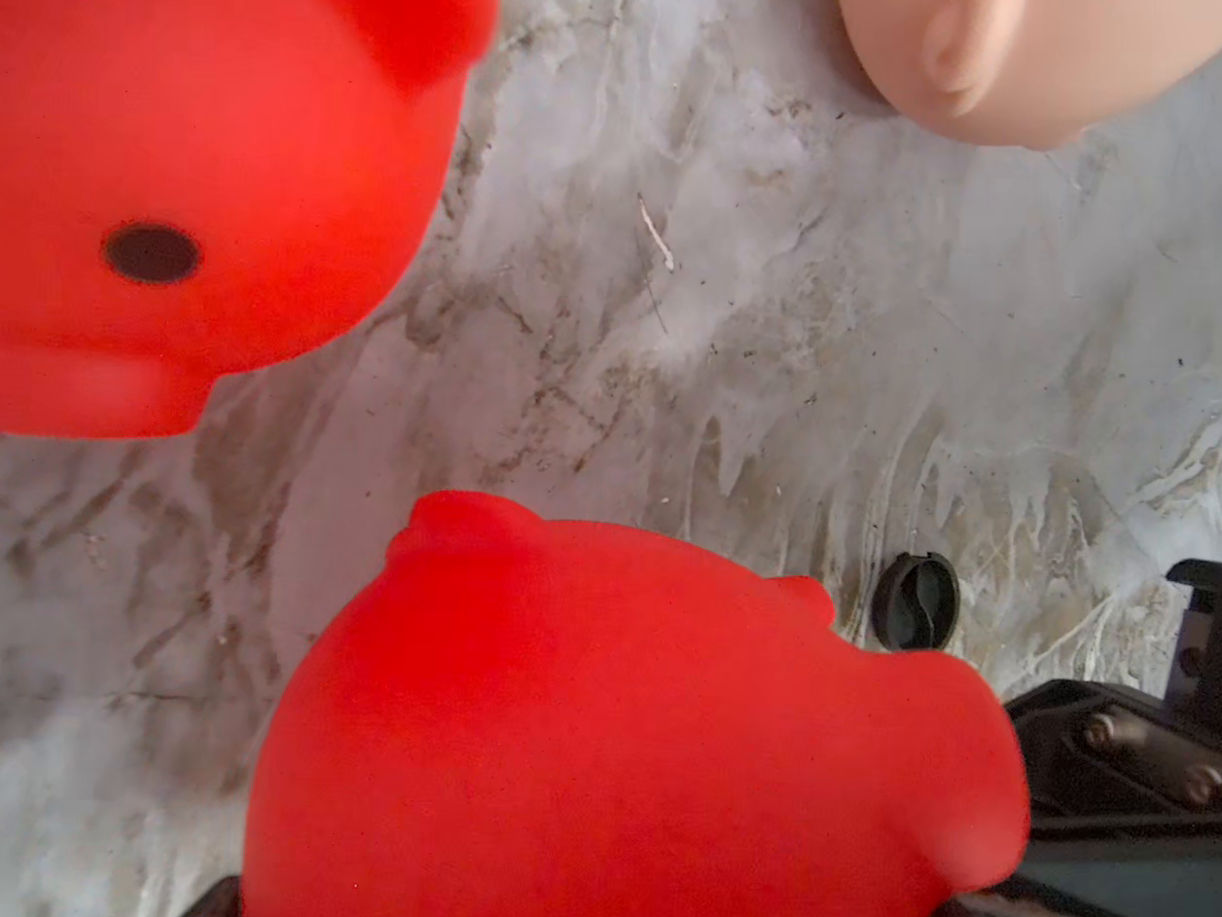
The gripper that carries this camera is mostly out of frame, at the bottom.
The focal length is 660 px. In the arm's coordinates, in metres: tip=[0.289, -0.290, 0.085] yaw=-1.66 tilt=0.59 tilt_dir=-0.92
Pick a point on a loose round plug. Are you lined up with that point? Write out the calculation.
Loose round plug: at (915, 601)
Where the gripper would land: (580, 905)
Gap right in the picture ≈ 0.157 m
Gap up in the picture ≈ 0.018 m
Picture right, in the arm's axes = (cos(yaw), sin(yaw)) = (cos(-1.66), sin(-1.66)) = (-0.089, -0.996)
Picture up, in the arm's axes = (-sin(yaw), cos(yaw)) = (0.996, -0.089)
Move = gap right · picture right + gap up · picture up = 0.157 · (-0.089, -0.996) + 0.018 · (0.996, -0.089) = (0.004, -0.158) m
Goal = tip + move = (0.289, -0.290) + (0.004, -0.158) = (0.293, -0.448) m
Length of the move = √(0.004² + (-0.158)²) = 0.158 m
Lined up (within 0.02 m)? 0.158 ≥ 0.02, so no
